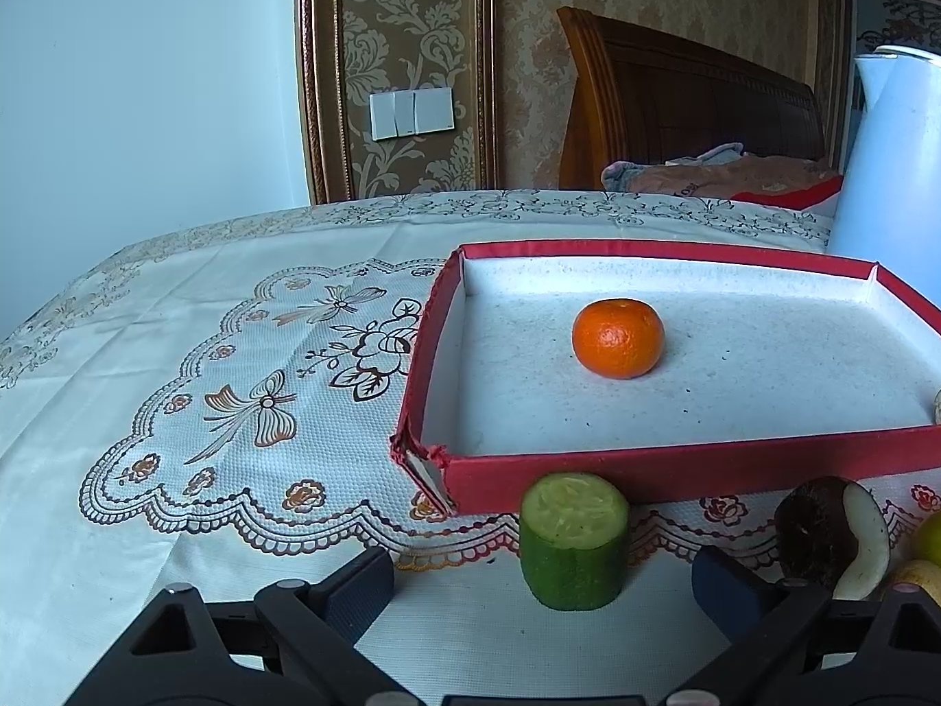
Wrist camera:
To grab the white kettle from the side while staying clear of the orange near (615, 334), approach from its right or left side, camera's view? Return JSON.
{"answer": "right"}

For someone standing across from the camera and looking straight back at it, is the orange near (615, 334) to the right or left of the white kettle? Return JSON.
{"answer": "right"}

